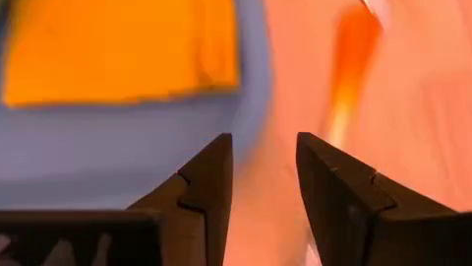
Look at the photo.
Left of the end effector or right of it, where's the cloth at (123, 38)? Answer in a sentence. -> To reach the cloth at (123, 38), the hand has to go left.
To point directly at the cloth at (123, 38), which way does the arm need to shift in the wrist camera view, upward or downward? Answer in a sentence. -> In the wrist camera image, pointing straight at the cloth at (123, 38) requires the gripper to move up.
how far in front of the tool tip is the cloth at (123, 38), along the approach
[metres] Answer in a sentence. -> Moving straight along its axis, the tool tip reaches the level of the cloth at (123, 38) after 0.068 m.
